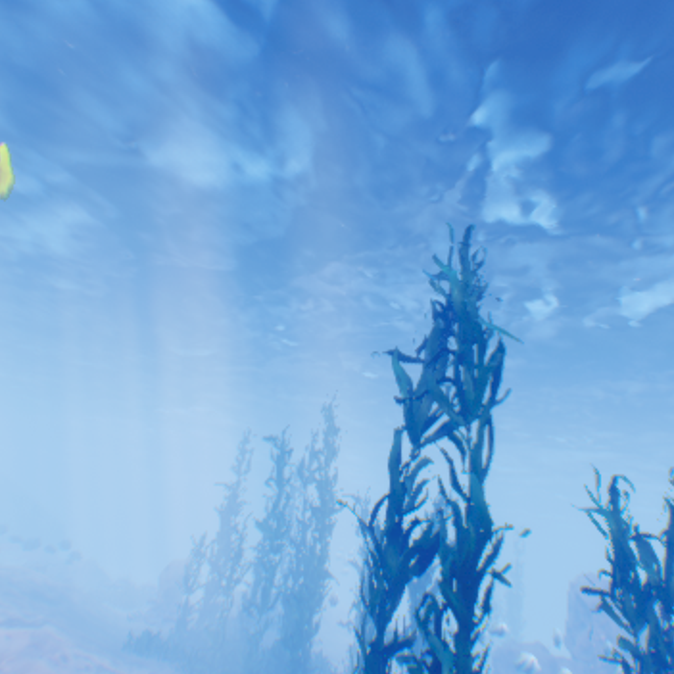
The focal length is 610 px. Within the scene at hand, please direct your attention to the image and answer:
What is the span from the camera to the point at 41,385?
4963cm

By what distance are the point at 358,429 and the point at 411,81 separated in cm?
3618

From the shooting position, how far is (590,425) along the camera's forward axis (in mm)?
35112

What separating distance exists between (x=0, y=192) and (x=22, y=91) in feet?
35.3

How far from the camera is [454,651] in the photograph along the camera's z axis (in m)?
6.58

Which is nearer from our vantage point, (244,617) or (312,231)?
(312,231)

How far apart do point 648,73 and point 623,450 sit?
33482 mm

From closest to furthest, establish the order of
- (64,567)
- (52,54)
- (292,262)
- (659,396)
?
(52,54)
(292,262)
(659,396)
(64,567)

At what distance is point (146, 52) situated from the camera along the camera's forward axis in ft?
42.2

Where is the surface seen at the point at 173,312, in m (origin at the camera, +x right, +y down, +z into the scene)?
(-7.33, -1.31, 28.40)

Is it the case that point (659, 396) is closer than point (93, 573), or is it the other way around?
point (659, 396)

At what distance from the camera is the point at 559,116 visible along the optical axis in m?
12.4

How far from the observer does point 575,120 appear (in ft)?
40.9

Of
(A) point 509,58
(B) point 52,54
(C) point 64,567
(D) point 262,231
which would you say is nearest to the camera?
(A) point 509,58

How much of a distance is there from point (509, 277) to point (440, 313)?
40.1 feet

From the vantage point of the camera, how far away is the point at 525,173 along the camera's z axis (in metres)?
14.5

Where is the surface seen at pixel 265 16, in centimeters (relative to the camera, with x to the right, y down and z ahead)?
(-134, -619, 1134)

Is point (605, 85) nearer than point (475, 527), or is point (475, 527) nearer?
point (475, 527)

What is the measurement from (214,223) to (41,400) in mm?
43534

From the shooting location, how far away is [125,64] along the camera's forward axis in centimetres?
1332

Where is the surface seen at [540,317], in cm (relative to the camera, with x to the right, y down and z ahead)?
(757, -81, 2232)

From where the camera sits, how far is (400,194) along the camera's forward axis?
53.5 feet

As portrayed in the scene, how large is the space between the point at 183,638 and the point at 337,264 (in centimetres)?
1422
